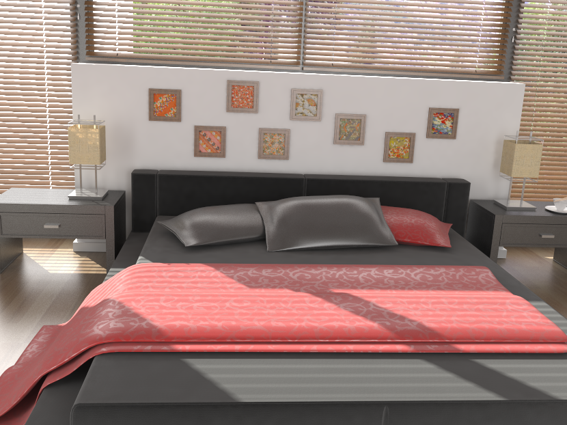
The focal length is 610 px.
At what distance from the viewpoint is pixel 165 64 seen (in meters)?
4.02

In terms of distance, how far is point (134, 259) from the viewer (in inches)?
131

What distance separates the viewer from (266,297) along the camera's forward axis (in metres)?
2.44

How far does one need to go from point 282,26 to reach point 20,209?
6.65 ft

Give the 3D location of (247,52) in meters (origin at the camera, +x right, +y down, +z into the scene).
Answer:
(-0.24, -1.08, 4.08)

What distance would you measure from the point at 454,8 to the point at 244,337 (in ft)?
9.66

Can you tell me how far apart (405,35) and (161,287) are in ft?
8.34

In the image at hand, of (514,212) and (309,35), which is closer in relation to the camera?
(514,212)

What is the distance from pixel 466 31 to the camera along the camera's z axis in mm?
4168

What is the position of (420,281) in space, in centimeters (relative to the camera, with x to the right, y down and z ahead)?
(62, 31, 276)

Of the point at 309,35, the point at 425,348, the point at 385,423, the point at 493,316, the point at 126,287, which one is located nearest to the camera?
the point at 385,423

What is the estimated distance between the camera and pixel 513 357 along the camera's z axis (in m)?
2.15

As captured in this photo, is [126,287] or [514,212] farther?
[514,212]

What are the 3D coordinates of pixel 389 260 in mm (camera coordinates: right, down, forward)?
(545, 247, 3113)

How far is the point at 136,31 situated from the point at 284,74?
40.3 inches

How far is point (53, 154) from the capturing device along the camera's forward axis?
407 cm

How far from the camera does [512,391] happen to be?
1928 millimetres

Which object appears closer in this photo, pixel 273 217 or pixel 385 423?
pixel 385 423

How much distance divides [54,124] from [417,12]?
2578 mm

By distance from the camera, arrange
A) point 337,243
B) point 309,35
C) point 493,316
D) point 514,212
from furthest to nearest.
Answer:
point 309,35 > point 514,212 > point 337,243 > point 493,316

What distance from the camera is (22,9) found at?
385cm

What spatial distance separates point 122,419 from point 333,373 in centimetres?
67

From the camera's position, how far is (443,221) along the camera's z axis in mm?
3961
